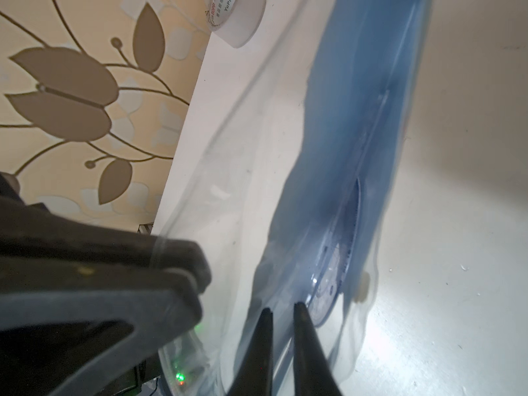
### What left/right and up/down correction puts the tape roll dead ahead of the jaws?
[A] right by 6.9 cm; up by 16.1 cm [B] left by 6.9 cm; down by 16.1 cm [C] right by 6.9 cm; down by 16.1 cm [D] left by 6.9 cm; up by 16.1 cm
D

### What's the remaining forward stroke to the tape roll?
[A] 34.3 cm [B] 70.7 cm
A

